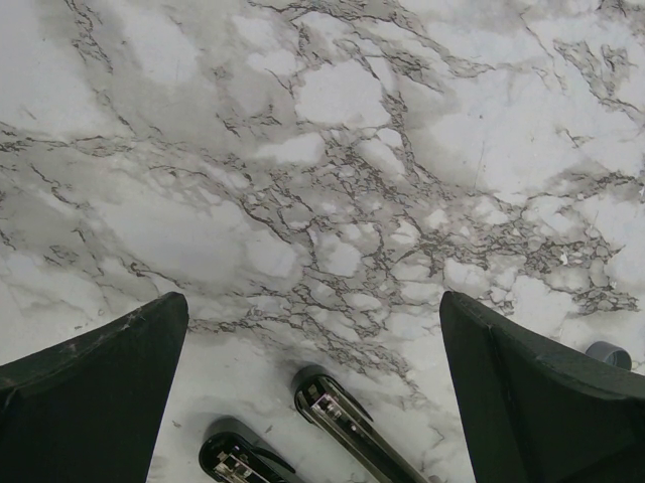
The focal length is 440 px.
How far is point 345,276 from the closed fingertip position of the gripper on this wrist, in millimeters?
127

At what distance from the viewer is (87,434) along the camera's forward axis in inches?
3.47

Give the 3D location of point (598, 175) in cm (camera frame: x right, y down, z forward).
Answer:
(20.5, -4.9, 31.5)

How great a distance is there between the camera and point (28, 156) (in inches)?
8.82

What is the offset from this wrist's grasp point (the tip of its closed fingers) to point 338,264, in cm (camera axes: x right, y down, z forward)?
(1.2, -0.6, 12.3)

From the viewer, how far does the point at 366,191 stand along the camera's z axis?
0.271 m

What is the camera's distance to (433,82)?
27.3cm

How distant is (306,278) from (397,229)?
0.066 metres

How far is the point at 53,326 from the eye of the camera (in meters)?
0.237

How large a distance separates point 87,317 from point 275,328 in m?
0.104

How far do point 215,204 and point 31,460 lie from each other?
18.7 cm

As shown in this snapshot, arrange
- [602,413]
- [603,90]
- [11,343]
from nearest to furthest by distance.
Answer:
[602,413], [11,343], [603,90]

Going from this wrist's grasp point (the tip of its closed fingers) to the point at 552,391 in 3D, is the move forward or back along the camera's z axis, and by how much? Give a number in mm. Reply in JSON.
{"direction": "back", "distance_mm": 74}

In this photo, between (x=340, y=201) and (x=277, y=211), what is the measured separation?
0.128 ft

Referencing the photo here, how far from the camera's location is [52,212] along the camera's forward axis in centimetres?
23.0

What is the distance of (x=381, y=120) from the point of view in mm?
268

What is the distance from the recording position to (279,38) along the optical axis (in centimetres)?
24.7

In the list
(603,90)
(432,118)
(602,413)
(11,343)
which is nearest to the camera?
(602,413)

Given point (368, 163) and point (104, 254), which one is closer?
point (104, 254)

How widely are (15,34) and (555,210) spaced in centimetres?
34.1

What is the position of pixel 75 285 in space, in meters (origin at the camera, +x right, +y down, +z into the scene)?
(-0.133, 0.024, 0.237)

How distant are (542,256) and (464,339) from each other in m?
0.223

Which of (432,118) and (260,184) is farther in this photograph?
(432,118)

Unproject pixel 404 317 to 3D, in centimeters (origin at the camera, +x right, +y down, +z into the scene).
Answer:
(5.5, 5.1, 28.9)

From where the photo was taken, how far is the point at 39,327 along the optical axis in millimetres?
235

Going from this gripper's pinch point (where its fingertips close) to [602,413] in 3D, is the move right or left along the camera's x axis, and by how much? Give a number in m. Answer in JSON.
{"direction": "right", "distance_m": 0.043}
